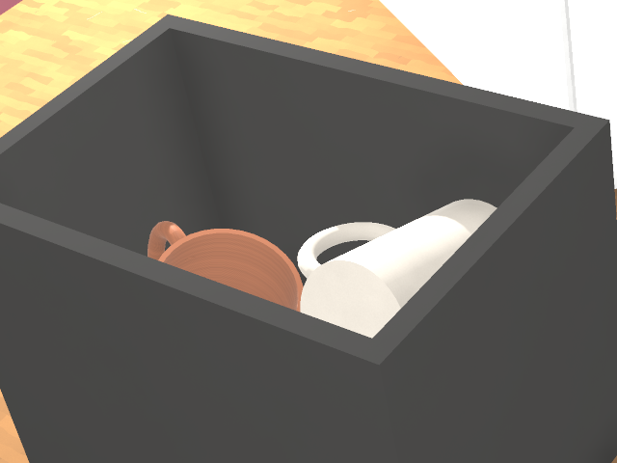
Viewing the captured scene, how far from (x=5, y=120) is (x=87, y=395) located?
0.52 meters

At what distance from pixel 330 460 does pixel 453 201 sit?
19.5 centimetres

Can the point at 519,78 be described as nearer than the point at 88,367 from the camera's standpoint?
No

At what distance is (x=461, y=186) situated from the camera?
2.798 ft

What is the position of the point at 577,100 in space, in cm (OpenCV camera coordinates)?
(18.0, -8.7, 104.2)

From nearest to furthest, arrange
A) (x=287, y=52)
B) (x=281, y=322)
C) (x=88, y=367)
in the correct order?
(x=281, y=322)
(x=88, y=367)
(x=287, y=52)

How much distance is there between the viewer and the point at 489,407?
75.2cm

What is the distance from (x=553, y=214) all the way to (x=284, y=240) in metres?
0.27

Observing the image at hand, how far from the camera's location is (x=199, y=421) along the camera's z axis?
78.8 centimetres

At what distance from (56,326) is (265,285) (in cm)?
12.1

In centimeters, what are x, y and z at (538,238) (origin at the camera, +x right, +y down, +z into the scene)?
(11.0, 0.3, 74.8)

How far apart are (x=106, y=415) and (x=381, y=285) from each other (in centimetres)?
19.3

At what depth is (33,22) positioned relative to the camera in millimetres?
1453

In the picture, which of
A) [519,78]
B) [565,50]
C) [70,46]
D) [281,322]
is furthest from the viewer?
[70,46]

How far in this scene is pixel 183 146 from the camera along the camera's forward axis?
970mm

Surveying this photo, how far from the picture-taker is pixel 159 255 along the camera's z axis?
897mm

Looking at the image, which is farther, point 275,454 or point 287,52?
point 287,52

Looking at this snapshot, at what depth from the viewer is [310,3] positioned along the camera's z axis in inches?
54.69

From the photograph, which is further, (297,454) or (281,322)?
(297,454)

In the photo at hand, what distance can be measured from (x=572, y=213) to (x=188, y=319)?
0.642ft

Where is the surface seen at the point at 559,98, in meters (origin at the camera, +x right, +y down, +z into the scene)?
(0.170, -0.090, 1.059)

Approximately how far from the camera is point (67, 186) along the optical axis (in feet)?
2.95

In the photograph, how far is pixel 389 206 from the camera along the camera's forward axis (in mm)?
901
